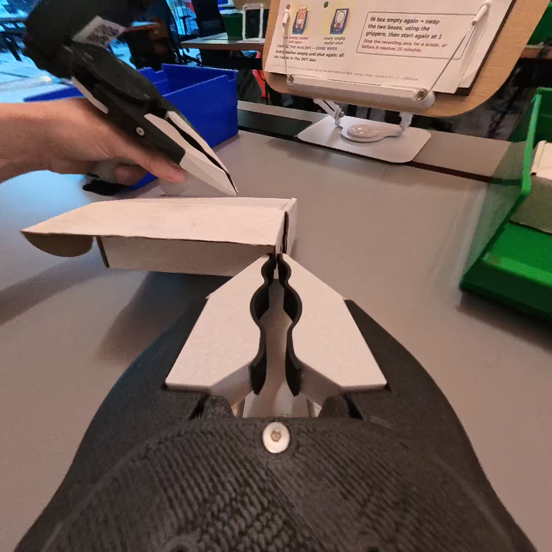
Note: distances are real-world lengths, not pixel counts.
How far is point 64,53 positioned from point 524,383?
0.43m

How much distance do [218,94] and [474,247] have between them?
1.511 ft

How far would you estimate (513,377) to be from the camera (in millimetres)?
175

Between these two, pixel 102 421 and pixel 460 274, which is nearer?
pixel 102 421

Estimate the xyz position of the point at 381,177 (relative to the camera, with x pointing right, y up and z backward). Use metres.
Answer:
(0.167, 0.156, -0.367)

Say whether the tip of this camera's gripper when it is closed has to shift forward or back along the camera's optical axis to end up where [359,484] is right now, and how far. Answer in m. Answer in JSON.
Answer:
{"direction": "back", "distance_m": 0.109}

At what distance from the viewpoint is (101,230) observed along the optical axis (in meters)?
0.14

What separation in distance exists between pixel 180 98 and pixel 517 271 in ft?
1.53

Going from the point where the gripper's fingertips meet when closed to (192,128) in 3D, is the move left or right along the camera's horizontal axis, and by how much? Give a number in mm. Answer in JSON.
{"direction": "left", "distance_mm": 91}

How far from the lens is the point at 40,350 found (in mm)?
202

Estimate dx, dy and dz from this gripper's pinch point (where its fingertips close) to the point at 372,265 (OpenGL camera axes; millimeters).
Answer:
(105, -3, -98)

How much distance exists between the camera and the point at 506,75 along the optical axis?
10.26 inches

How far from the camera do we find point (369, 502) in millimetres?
41

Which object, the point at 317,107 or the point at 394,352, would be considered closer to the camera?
the point at 394,352

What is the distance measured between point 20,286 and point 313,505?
0.35 metres

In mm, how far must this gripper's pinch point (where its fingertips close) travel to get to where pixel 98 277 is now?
220

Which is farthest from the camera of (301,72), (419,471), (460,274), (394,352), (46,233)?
(301,72)

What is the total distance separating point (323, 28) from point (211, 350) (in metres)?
0.46

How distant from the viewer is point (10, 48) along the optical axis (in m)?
3.40

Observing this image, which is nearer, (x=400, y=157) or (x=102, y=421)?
(x=102, y=421)

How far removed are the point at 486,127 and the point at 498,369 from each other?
117.79 inches

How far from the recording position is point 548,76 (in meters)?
1.01

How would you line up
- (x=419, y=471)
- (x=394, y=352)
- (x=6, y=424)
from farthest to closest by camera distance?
(x=6, y=424) > (x=394, y=352) > (x=419, y=471)

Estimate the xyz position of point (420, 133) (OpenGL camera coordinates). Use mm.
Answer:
(284, 280, -456)

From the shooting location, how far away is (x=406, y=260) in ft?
0.83

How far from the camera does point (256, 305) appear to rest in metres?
0.10

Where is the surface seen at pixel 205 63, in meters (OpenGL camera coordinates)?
(-0.569, 1.703, -1.860)
